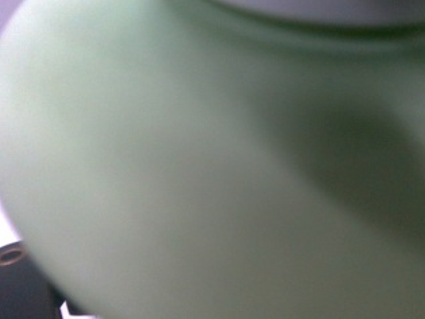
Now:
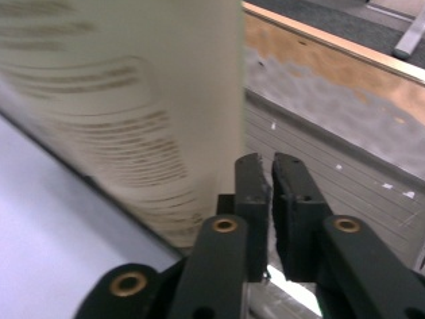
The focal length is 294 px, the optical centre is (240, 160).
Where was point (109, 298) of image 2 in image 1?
on the gripper
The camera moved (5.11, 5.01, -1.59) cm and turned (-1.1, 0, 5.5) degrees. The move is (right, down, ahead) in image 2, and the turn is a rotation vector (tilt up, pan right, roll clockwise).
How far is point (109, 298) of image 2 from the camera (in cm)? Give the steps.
In image 1: it moves with the camera, so can't triangulate
Depth by eye ~ 5.2 cm
